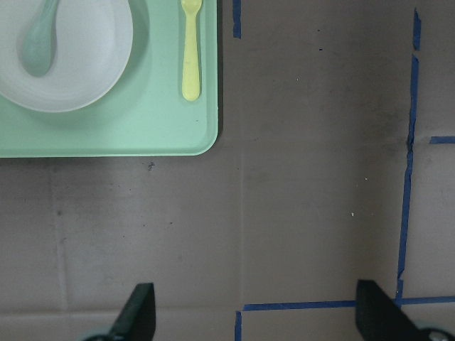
how much do we translate the arm in the plane at right angles to the fingers to target the round off-white plate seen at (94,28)
(Unit: cm) Count left and down as positive.
18, -21
What's the approach distance from the fingertips to the round off-white plate in cm?
27
Before grasping the pale-yellow plastic fork, does the gripper need to go left?
Yes.
what is distance of the pale-yellow plastic fork to the camera
(Unit: cm)
42
